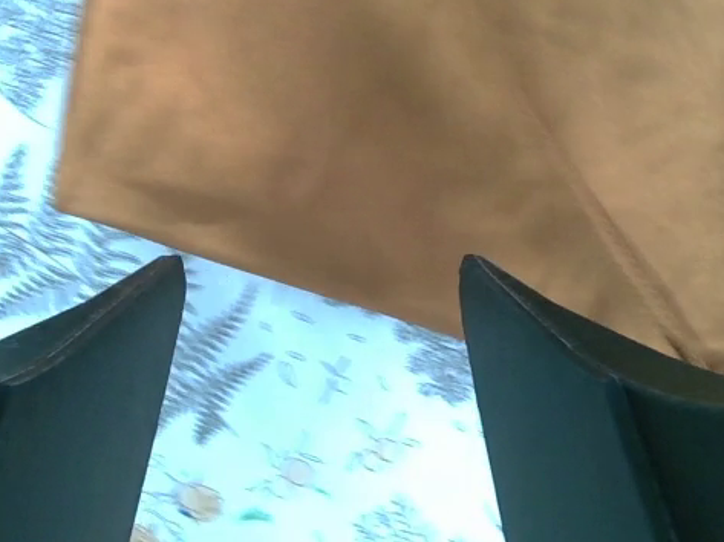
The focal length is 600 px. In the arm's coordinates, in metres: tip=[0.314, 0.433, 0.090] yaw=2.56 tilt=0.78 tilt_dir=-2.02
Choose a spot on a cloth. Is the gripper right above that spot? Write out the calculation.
Cloth: pixel (388, 48)
Where the gripper would land: (346, 228)
Gap right in the image ≈ 0.014 m
Gap up in the image ≈ 0.062 m
Image right, in the arm's axes = (cos(yaw), sin(yaw)) = (cos(2.56), sin(2.56)) = (-0.836, 0.549)
Image up, in the arm's axes = (-sin(yaw), cos(yaw)) = (-0.549, -0.836)
Move = gap right * image right + gap up * image up = 0.014 * (-0.836, 0.549) + 0.062 * (-0.549, -0.836) = (-0.046, -0.044) m
New position = tip + move = (0.314, 0.433) + (-0.046, -0.044) = (0.268, 0.389) m
Distance to move = sqrt((-0.046)^2 + (-0.044)^2) = 0.064 m
Lined up (within 0.02 m)? 0.064 >= 0.02, so no
